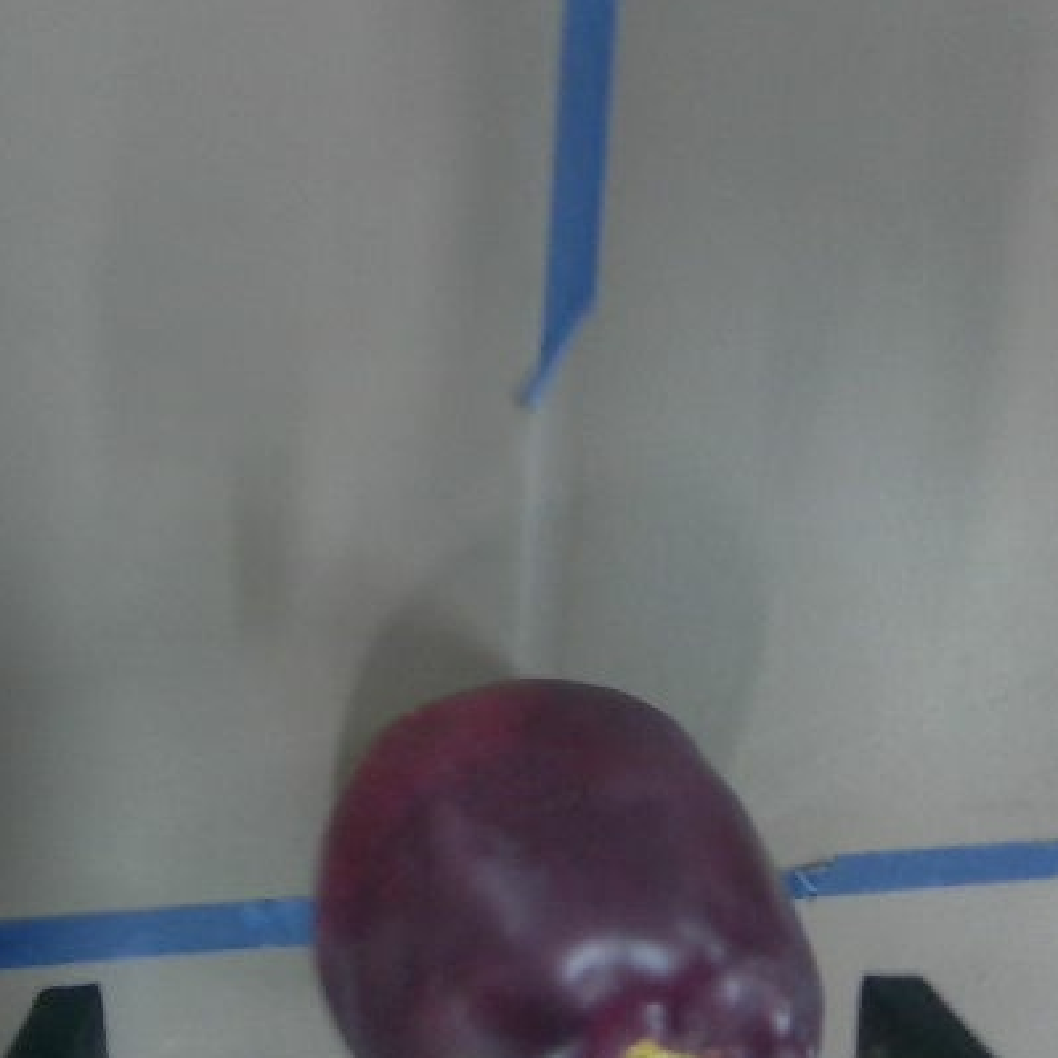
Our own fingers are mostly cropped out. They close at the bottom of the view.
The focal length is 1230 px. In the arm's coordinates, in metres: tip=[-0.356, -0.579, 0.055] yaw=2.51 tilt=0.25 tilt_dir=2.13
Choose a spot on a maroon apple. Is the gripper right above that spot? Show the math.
Maroon apple: at (568, 974)
Going straight down, the gripper lands at: (375, 829)
Error right in the image ≈ 0.019 m
Error up in the image ≈ -0.005 m
Image right, in the arm's axes = (cos(yaw), sin(yaw)) = (cos(2.51), sin(2.51)) = (-0.807, 0.590)
Image up, in the arm's axes = (-sin(yaw), cos(yaw)) = (-0.590, -0.807)
Move = error right × image right + error up × image up = 0.019 × (-0.807, 0.590) + (-0.005) × (-0.590, -0.807) = (-0.012, 0.015) m
New position = tip + move = (-0.356, -0.579) + (-0.012, 0.015) = (-0.368, -0.564) m
Distance to move = √((-0.012)² + 0.015²) = 0.019 m
Lined up (within 0.02 m)? 0.019 < 0.02, so yes
